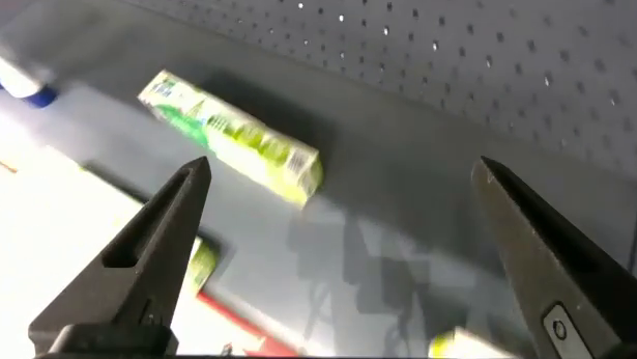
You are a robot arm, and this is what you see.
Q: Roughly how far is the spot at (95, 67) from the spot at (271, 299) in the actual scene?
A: ~42.6 centimeters
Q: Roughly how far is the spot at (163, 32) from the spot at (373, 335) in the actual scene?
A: ~49.8 centimeters
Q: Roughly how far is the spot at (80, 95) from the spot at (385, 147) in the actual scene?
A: ~41.6 centimeters
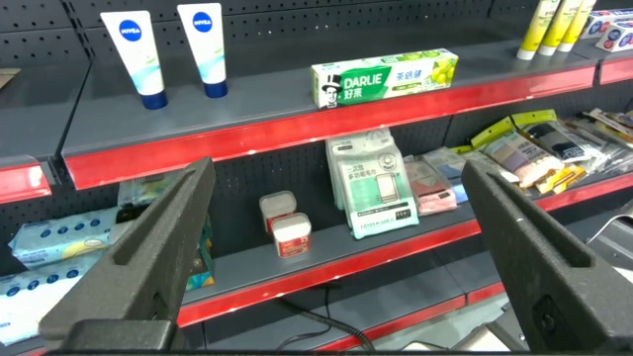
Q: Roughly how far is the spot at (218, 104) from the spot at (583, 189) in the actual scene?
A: ~107.4 centimeters
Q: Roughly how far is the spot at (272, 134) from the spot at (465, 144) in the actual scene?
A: ~84.1 centimeters
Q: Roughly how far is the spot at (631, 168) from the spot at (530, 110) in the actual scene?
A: ~35.1 centimeters
